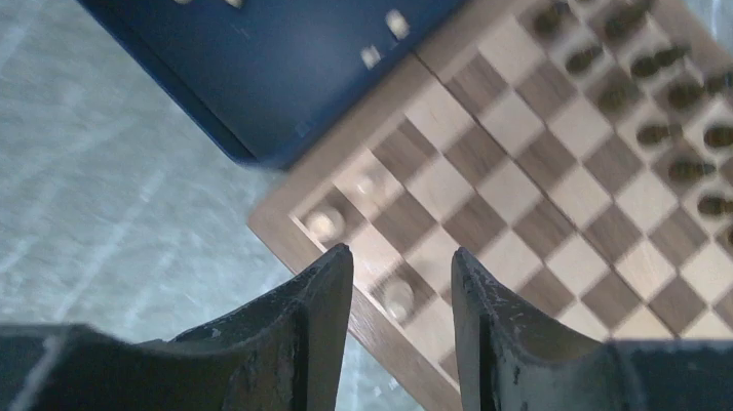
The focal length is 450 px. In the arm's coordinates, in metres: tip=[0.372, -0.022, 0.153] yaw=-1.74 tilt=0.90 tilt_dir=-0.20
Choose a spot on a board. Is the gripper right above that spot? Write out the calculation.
Board: pixel (515, 171)
Going straight down, the gripper lands at: (402, 233)
Gap right in the picture ≈ 0.068 m
Gap up in the picture ≈ 0.038 m
Picture right, in the arm's axes = (cos(yaw), sin(yaw)) = (cos(-1.74), sin(-1.74)) = (-0.168, -0.986)
Picture up, in the arm's axes = (-sin(yaw), cos(yaw)) = (0.986, -0.168)
Move = gap right × picture right + gap up × picture up = 0.068 × (-0.168, -0.986) + 0.038 × (0.986, -0.168) = (0.026, -0.073) m
New position = tip + move = (0.372, -0.022) + (0.026, -0.073) = (0.398, -0.095) m
Length of the move = √(0.026² + (-0.073)²) = 0.077 m
Lined up (within 0.02 m)? 0.077 ≥ 0.02, so no
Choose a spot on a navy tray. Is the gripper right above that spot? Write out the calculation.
Navy tray: pixel (259, 67)
Going straight down, the gripper lands at: (402, 233)
Gap right in the picture ≈ -0.094 m
Gap up in the picture ≈ 0.105 m
Picture right, in the arm's axes = (cos(yaw), sin(yaw)) = (cos(-1.74), sin(-1.74)) = (-0.168, -0.986)
Picture up, in the arm's axes = (-sin(yaw), cos(yaw)) = (0.986, -0.168)
Move = gap right × picture right + gap up × picture up = -0.094 × (-0.168, -0.986) + 0.105 × (0.986, -0.168) = (0.119, 0.075) m
New position = tip + move = (0.372, -0.022) + (0.119, 0.075) = (0.491, 0.053) m
Length of the move = √(0.119² + 0.075²) = 0.141 m
Lined up (within 0.02 m)? 0.141 ≥ 0.02, so no
